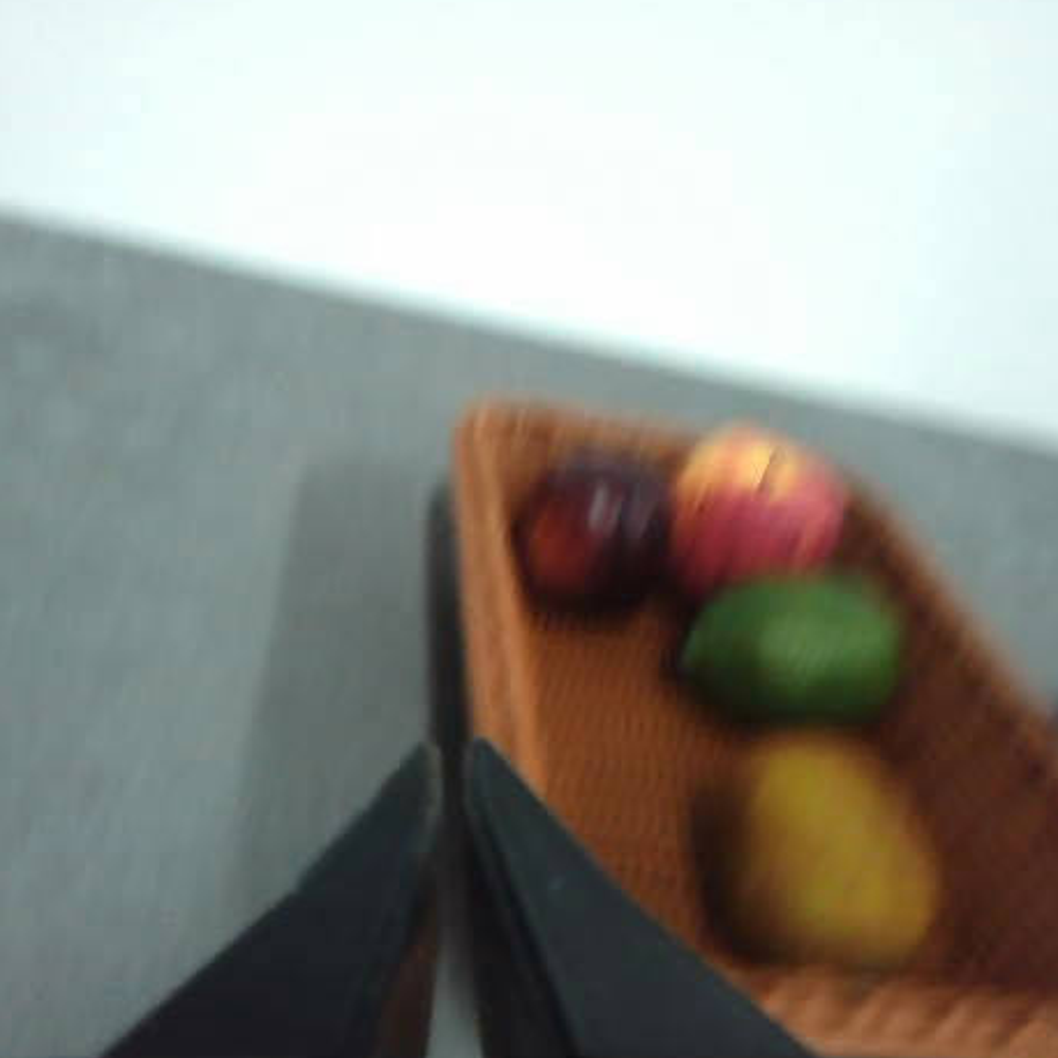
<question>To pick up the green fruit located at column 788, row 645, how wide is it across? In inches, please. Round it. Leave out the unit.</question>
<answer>2</answer>
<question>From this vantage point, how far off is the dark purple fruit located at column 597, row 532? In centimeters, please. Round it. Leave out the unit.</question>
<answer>39</answer>
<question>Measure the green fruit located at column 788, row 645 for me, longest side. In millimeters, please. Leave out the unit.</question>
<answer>77</answer>
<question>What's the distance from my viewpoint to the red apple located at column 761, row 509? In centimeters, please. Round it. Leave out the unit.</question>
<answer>40</answer>
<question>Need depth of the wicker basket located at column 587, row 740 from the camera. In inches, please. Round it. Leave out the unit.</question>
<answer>14</answer>
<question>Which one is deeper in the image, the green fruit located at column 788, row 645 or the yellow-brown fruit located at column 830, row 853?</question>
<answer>green fruit</answer>
